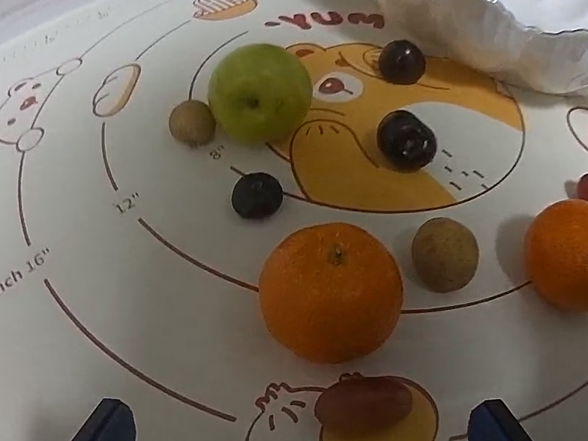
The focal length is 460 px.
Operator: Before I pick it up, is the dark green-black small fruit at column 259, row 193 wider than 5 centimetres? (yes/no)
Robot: No.
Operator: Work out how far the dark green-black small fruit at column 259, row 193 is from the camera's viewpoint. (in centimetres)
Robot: 18.8 centimetres.
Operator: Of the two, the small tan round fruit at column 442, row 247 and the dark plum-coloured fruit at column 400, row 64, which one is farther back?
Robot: The dark plum-coloured fruit.
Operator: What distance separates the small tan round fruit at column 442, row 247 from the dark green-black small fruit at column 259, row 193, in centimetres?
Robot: 7.7 centimetres.
